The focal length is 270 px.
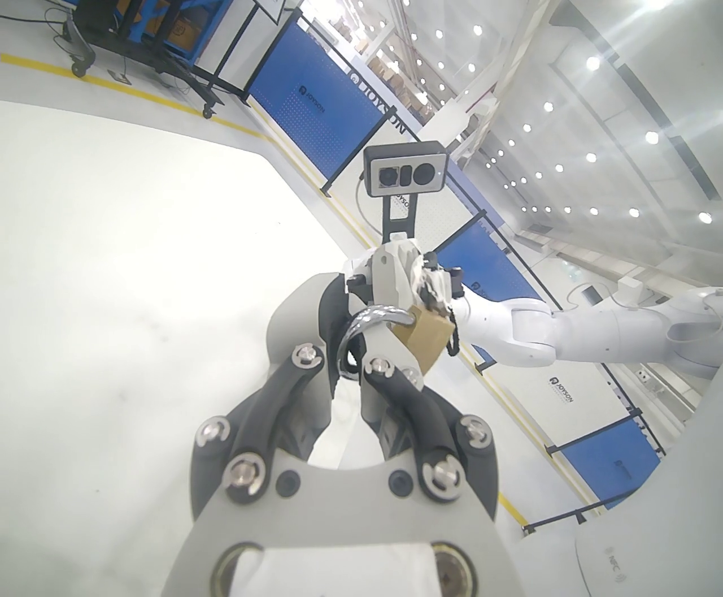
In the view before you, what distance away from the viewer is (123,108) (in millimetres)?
1469

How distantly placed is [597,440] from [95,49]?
614.9cm

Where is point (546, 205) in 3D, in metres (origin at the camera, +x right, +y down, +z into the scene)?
(4.856, -2.304, 6.515)

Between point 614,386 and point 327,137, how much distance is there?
442.9cm

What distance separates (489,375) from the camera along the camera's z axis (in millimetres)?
3390

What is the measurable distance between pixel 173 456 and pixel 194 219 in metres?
0.33

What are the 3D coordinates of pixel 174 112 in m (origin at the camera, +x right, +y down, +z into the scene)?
(-1.285, -1.350, 1.872)

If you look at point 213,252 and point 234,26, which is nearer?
point 213,252

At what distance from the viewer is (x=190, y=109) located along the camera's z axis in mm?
2083

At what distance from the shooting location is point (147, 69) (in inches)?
76.67

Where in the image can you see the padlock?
[428,338]

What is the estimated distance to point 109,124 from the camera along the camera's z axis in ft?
1.25

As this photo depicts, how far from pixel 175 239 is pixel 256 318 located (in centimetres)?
14.9

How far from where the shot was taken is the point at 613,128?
394.2 centimetres

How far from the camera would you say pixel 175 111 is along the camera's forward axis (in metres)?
1.89

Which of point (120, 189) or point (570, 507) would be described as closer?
point (120, 189)

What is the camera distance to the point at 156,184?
0.39 meters

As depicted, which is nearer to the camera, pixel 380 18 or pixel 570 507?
pixel 570 507
